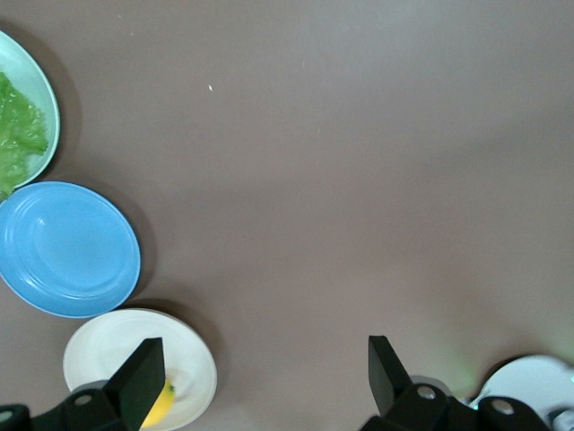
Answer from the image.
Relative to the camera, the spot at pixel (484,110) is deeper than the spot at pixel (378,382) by 30 cm.
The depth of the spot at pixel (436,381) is 55 cm.
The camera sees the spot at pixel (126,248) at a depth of 47 cm.
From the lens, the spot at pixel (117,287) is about 48 cm away.
